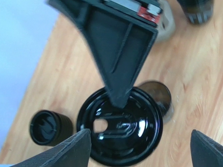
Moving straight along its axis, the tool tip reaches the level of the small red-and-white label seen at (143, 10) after 9.5 centimetres.
